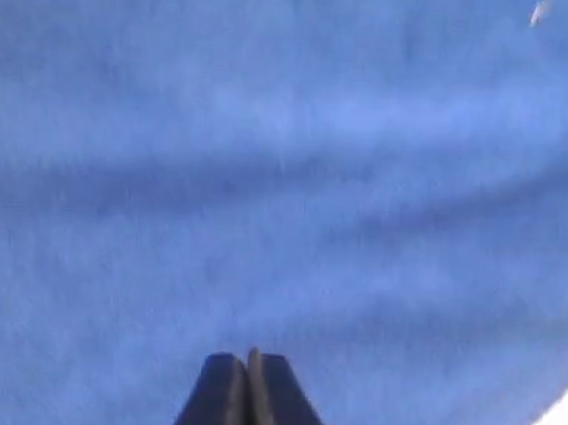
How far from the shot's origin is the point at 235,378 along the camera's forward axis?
104mm

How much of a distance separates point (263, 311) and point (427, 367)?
0.049 m

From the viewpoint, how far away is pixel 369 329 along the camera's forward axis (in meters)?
0.188

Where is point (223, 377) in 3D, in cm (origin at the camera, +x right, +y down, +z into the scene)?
(-0.9, 2.4, 10.4)

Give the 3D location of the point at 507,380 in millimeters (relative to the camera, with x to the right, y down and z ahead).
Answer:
(61, 46, 204)

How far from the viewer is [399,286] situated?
0.619 ft

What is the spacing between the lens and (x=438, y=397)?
198 millimetres

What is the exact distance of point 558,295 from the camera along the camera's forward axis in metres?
0.203

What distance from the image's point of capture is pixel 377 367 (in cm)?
19.1

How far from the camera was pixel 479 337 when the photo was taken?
0.198 meters

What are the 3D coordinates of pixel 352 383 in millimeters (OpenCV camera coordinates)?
(18, 44, 190)

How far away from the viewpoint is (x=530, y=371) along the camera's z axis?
0.205 meters

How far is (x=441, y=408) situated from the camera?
19.9 centimetres
